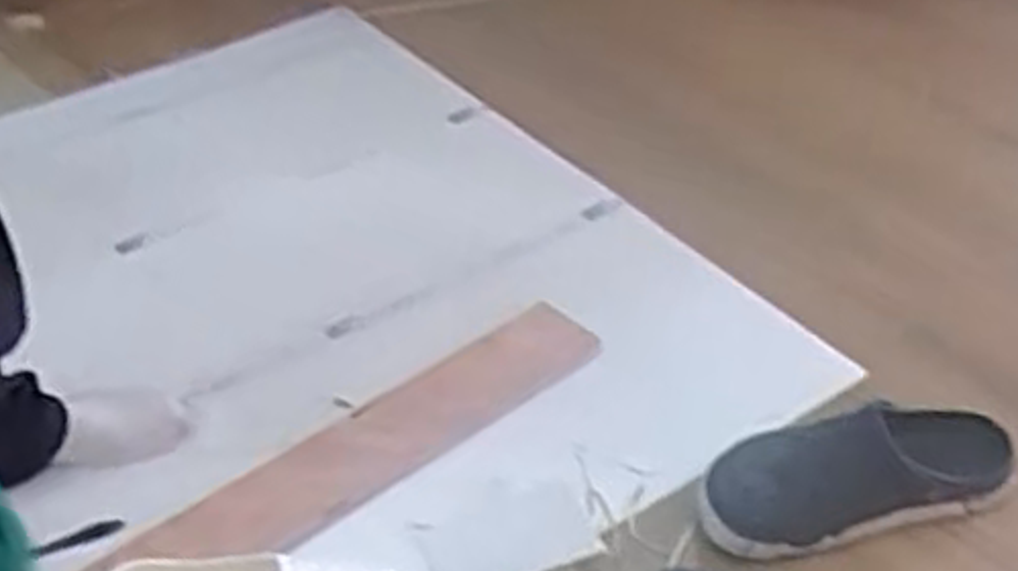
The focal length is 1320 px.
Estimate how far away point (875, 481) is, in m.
1.073
